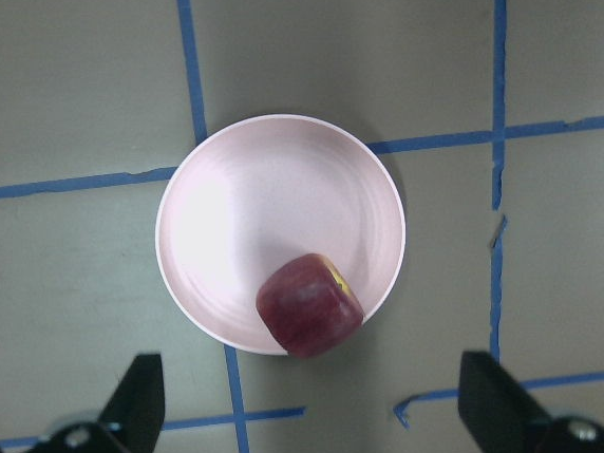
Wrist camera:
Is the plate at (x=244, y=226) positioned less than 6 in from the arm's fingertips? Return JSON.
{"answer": false}
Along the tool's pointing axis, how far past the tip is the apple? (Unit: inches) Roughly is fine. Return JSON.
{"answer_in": 7}
